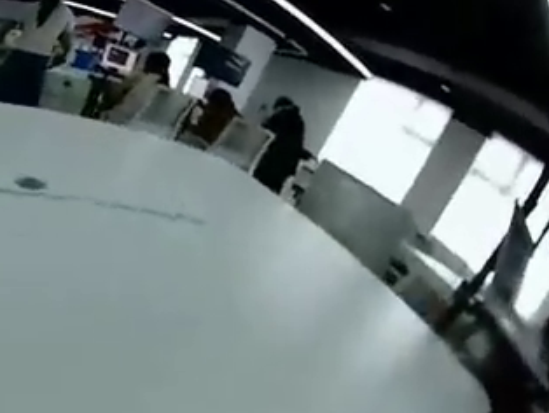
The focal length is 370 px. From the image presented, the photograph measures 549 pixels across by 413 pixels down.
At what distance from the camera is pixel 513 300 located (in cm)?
87.5

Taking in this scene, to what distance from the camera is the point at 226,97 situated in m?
3.279

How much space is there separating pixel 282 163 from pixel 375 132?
8.228 ft

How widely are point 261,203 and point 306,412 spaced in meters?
0.604

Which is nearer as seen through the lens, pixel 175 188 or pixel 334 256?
pixel 175 188

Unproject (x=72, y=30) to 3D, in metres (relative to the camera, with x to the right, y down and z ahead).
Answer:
(-1.287, -1.384, 2.174)

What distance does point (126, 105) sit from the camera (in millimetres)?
2500

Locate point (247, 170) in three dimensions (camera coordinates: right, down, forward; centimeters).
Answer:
(-22.7, -31.7, 326.1)

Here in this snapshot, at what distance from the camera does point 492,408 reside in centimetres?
50.1

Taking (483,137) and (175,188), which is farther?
(483,137)

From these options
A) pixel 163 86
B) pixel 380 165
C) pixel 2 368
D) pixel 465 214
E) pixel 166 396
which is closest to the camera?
pixel 2 368

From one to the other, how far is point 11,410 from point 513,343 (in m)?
0.822

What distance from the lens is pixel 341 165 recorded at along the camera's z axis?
5.601m

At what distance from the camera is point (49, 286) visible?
0.728 feet

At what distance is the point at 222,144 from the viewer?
117.77 inches

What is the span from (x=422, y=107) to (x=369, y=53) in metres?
1.041

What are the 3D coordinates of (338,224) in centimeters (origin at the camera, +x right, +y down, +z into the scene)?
(26.5, 6.7, 153.8)

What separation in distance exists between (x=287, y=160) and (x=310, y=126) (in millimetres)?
2753

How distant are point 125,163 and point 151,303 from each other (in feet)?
1.329

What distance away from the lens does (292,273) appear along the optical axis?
19.77 inches

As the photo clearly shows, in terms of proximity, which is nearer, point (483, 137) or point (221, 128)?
point (221, 128)

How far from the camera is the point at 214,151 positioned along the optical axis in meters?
2.994

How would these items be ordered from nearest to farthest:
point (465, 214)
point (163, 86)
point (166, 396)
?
point (166, 396) < point (163, 86) < point (465, 214)
